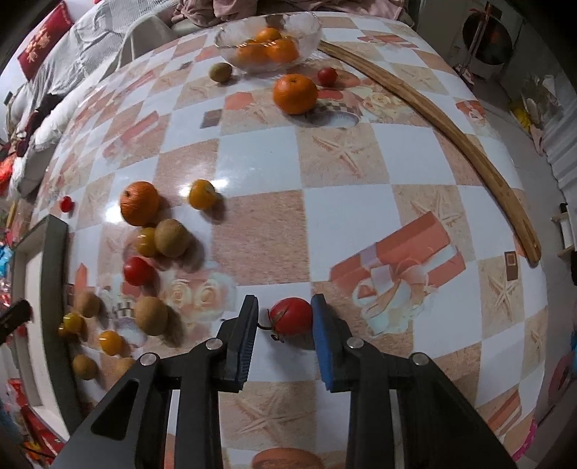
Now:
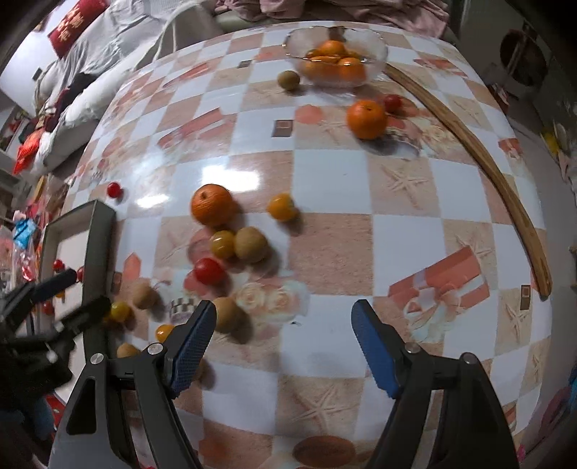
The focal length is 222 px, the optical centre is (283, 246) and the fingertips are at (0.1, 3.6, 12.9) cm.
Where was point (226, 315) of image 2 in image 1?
[148, 316]
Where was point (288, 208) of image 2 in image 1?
[205, 194]
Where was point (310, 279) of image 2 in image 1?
[236, 269]
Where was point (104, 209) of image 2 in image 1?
[58, 224]
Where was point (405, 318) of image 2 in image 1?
[355, 305]
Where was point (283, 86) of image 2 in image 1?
[214, 78]
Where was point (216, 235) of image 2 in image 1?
[142, 233]
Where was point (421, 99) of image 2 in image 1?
[361, 68]
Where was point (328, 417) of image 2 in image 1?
[281, 427]
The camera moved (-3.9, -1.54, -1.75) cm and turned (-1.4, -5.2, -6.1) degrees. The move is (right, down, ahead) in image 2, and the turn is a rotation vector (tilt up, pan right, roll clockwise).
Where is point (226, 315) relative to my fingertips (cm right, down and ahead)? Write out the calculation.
Match in image 1: (148, 316)
Lens distortion: too large to triangulate
Depth ≈ 14.5 cm
Right of the camera ≈ -3.9 cm
Down from the camera ≈ 4.8 cm
From the fingertips = (right, down, depth) - fingertips = (-3.9, 4.8, 14.5) - (0.1, 3.6, 12.9) = (-4.0, 1.2, 1.6) cm
Between the fingers? maybe
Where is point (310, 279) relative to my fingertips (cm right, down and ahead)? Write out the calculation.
Match in image 1: (236, 269)
Lens distortion: small
With the camera's turn undone = (236, 269) rotated by (1.4, 5.2, 6.1) degrees = (255, 259)
Shift in x = 255 - 310 = -55 px
Pixels from centre = 255 - 283 = -28 px
Depth = (focal length × move right - pixels from centre × move ahead) / shift = (222 × (-3.9) - (-28) × (-1.75)) / (-55) = (-865.8 - 49) / (-55) = -914.8 / (-55) = 16.6 cm
Right of the camera = (x - centre x) × depth / focal length = (310 - 283) × 16.6 / 222 = 2.0 cm
Down from the camera = (y - centre y) × depth / focal length = (279 - 246) × 16.6 / 222 = 2.5 cm
From the fingertips = (right, down, depth) - fingertips = (2.0, 2.5, 16.6) - (0.1, 3.6, 12.9) = (1.9, -1.1, 3.7) cm
Between the fingers? no
